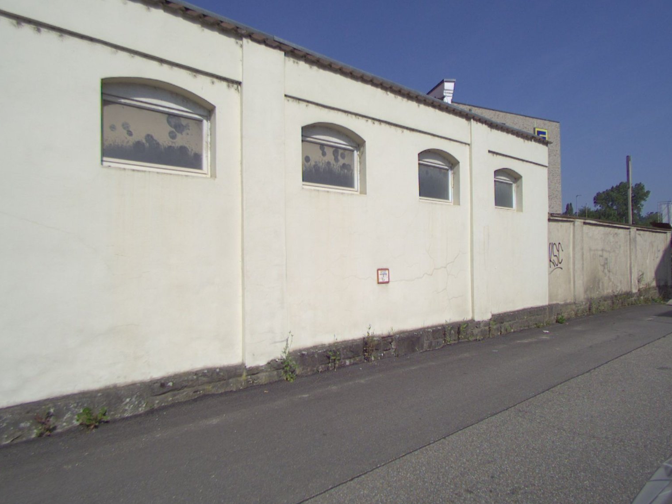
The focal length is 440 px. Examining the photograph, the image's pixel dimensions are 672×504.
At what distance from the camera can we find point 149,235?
169 inches

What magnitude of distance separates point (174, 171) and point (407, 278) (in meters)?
3.86

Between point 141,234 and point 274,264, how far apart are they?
1544 mm

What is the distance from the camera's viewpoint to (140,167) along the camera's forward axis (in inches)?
173

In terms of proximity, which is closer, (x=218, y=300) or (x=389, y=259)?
(x=218, y=300)

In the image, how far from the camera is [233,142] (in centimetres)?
494

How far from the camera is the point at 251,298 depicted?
496 centimetres

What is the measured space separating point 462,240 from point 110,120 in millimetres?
5902

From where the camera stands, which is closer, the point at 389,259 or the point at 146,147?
the point at 146,147

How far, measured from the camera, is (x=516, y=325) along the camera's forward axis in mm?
8945

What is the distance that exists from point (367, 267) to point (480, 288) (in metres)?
2.85

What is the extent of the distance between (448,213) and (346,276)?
2603 millimetres

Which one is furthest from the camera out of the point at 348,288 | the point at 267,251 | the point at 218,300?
the point at 348,288

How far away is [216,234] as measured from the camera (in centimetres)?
476

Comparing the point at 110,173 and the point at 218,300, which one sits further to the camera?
the point at 218,300

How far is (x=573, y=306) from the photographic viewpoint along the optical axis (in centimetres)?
1084

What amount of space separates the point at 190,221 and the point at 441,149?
478cm

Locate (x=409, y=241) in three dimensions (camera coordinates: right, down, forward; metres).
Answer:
(1.16, -0.15, 6.97)

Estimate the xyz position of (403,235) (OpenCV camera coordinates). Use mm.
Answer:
(1042, -253, 6858)

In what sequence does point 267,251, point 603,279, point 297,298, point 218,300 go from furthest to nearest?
point 603,279, point 297,298, point 267,251, point 218,300

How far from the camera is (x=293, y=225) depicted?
5480 millimetres

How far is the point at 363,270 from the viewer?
6278 mm

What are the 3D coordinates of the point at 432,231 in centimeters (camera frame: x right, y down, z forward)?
(160, -33, 733)
